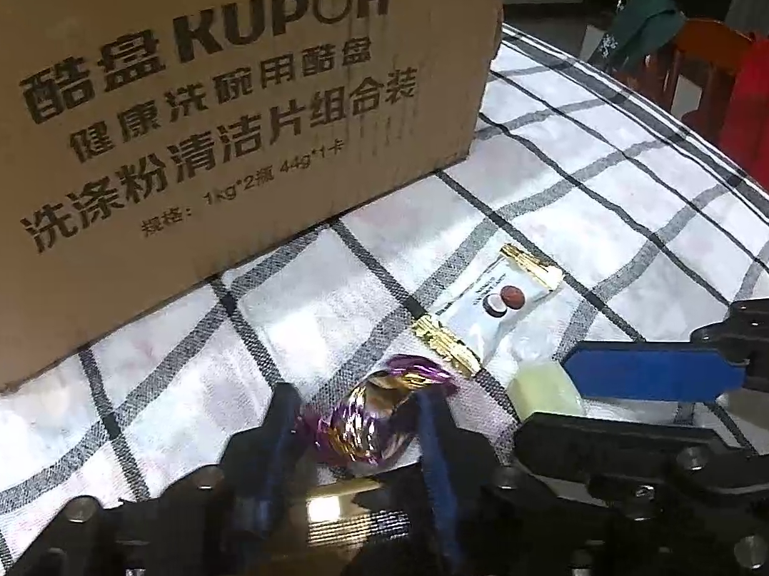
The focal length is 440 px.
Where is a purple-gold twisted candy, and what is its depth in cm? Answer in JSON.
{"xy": [364, 429], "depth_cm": 10.8}
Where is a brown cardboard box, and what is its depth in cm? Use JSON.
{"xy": [158, 39], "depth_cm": 8.2}
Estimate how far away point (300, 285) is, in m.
0.155
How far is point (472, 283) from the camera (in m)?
0.158
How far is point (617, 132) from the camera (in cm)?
23.6
